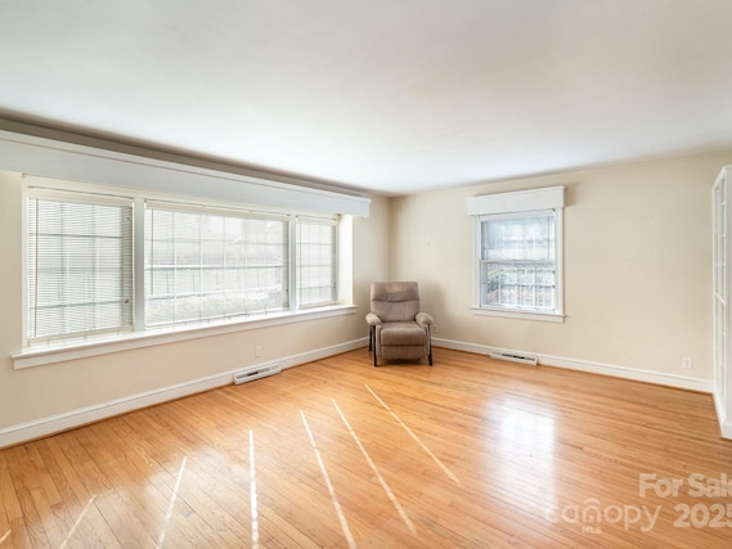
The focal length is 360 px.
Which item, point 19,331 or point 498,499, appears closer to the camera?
point 498,499

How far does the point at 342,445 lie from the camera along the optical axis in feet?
8.58

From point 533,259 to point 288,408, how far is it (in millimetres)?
3449

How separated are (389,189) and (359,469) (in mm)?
3868

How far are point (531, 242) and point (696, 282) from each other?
1.62 metres

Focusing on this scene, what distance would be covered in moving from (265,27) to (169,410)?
3.12 metres

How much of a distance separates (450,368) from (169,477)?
3146 mm

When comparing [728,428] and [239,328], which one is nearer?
[728,428]

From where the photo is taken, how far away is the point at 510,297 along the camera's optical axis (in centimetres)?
489

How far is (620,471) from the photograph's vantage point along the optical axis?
2.29m

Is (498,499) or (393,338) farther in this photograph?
(393,338)

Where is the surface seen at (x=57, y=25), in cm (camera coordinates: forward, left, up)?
(154, 133, 107)

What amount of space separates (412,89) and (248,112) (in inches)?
44.3

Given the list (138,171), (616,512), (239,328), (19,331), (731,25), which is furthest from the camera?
(239,328)

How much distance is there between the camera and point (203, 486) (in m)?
2.13

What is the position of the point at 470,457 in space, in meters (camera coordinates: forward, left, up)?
(2.46, -0.70, -1.23)

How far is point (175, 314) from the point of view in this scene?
3.67m

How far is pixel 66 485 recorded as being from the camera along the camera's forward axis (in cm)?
213

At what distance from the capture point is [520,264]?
4.79 meters

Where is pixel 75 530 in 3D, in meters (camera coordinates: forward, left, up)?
(1.77, 1.44, -1.26)

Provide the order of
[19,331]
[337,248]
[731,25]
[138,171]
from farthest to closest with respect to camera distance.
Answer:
[337,248], [138,171], [19,331], [731,25]

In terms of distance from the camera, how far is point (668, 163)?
12.3 ft

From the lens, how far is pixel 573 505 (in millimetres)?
1967
